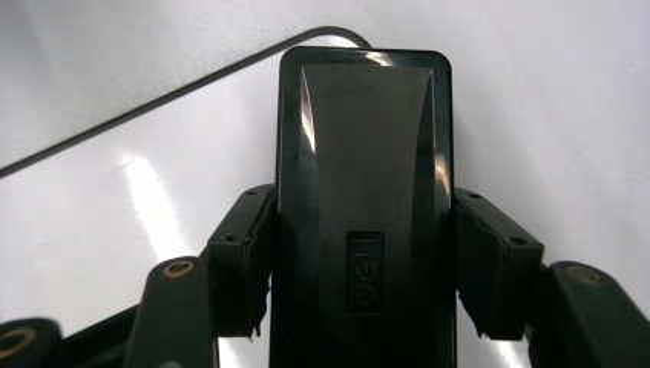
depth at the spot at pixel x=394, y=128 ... 8.2 cm
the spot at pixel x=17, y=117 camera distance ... 12.4 cm
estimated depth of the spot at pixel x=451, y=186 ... 8.2 cm
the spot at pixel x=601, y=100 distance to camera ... 13.2 cm
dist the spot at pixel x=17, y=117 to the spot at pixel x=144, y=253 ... 7.3 cm
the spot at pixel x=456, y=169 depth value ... 12.5 cm
